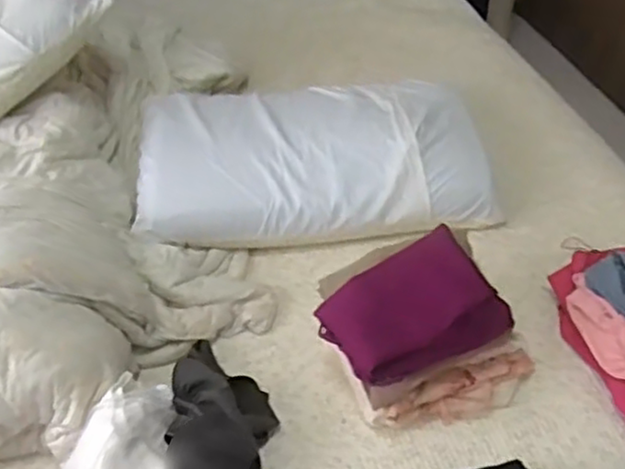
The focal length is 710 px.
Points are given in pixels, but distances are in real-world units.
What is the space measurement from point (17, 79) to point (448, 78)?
0.935 m

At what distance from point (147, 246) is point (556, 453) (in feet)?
2.417

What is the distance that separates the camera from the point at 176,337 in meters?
1.154

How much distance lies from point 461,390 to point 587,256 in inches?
13.80

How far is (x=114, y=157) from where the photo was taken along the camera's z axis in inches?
57.54

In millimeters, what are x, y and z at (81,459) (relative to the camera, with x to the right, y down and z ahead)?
(-315, 309, 976)

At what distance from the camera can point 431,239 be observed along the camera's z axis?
105.0 cm

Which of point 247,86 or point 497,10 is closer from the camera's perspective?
point 247,86

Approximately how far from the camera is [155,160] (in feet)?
4.399

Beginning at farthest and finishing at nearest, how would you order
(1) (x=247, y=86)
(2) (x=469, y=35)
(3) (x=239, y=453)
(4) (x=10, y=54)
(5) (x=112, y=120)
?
(2) (x=469, y=35) > (1) (x=247, y=86) > (5) (x=112, y=120) > (4) (x=10, y=54) > (3) (x=239, y=453)

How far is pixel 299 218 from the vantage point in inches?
50.29

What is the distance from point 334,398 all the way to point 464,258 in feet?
0.970

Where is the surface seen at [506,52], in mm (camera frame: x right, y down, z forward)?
(492, -454, 1817)

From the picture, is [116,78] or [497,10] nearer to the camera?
[116,78]

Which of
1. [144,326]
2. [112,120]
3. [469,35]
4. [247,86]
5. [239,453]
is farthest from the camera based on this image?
[469,35]

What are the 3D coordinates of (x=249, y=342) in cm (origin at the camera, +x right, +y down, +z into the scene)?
(-10.3, 18.1, 118.6)

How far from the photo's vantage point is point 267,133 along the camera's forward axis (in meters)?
1.379

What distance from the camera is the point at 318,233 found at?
4.202 feet

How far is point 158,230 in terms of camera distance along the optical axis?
50.20 inches

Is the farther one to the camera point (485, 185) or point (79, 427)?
point (485, 185)

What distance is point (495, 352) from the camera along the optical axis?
42.70 inches

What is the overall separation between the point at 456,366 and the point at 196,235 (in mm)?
527

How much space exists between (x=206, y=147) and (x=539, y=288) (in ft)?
2.143
